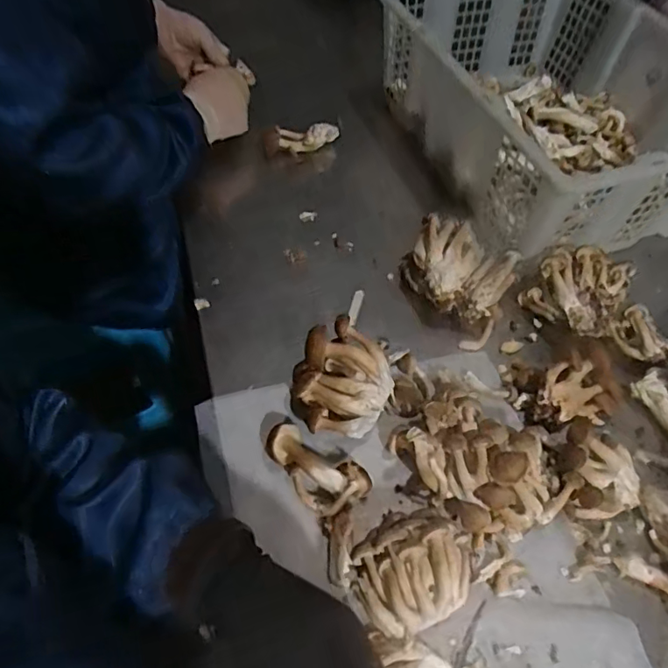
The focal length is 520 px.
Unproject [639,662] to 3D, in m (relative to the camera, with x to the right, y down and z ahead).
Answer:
(0.232, 0.250, 0.397)

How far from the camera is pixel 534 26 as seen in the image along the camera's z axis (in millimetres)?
816

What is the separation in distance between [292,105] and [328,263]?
348 millimetres

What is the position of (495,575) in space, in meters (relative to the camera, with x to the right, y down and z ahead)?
(0.134, 0.200, 0.431)

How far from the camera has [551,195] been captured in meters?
0.515

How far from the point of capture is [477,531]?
432 millimetres

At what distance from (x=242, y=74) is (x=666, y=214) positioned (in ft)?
1.893

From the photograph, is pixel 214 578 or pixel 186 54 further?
pixel 186 54

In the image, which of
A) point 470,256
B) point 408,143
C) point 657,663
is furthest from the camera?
point 408,143

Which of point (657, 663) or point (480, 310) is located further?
point (480, 310)

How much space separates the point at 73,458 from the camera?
1.165ft

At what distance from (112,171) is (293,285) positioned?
231 mm

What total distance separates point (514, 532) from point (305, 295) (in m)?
0.339

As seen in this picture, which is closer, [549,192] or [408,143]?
[549,192]

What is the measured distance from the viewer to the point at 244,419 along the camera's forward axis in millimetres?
511

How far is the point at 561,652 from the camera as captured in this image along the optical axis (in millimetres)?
402

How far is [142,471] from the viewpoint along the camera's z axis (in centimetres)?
33.4

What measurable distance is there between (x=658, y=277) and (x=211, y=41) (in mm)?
664

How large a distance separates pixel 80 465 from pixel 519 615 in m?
0.355

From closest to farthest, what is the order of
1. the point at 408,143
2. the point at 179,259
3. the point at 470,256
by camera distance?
the point at 470,256, the point at 179,259, the point at 408,143

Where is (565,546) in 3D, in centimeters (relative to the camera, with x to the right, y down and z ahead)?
(19.8, 18.3, 44.8)

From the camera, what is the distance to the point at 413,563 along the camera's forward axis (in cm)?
38.9

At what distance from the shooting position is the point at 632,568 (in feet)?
1.426
